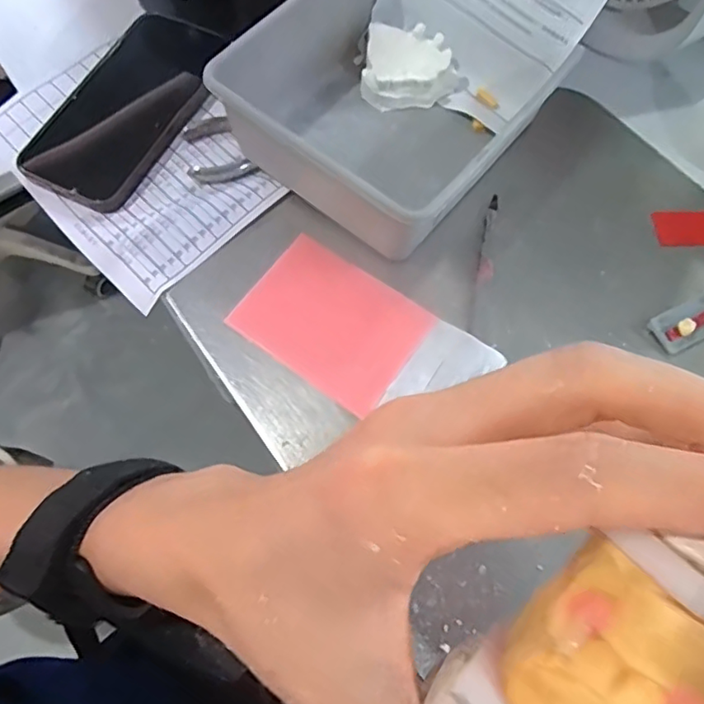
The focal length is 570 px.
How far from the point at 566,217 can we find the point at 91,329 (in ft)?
3.94

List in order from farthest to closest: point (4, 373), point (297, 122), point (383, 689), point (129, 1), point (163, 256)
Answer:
point (4, 373), point (129, 1), point (297, 122), point (163, 256), point (383, 689)

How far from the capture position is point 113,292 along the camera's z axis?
1314mm

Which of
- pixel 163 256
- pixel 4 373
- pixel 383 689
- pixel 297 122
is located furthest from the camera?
pixel 4 373

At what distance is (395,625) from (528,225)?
28.8cm

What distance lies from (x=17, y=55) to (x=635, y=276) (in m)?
0.47

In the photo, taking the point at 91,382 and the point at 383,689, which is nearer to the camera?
the point at 383,689

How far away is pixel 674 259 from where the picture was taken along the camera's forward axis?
0.35 metres

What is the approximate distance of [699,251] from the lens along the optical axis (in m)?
0.35

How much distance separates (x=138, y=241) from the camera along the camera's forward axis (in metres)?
0.35

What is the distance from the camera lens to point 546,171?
0.37 meters

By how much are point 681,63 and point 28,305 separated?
1300 mm

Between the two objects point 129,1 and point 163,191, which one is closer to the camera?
point 163,191

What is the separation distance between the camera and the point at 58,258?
49.73 inches

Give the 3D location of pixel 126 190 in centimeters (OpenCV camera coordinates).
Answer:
(-14.7, -10.6, 37.1)

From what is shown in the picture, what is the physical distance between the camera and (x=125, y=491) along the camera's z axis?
0.20 m

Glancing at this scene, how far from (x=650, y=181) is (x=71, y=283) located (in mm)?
1243

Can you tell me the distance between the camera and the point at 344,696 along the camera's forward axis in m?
0.13

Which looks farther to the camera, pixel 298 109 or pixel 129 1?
pixel 129 1

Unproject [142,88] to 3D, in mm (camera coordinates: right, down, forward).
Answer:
(-159, -199, 429)

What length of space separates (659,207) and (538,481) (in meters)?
0.33

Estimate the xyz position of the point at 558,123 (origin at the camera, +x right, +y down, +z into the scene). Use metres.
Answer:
(0.141, -0.156, 0.388)

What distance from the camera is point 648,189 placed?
0.37 meters
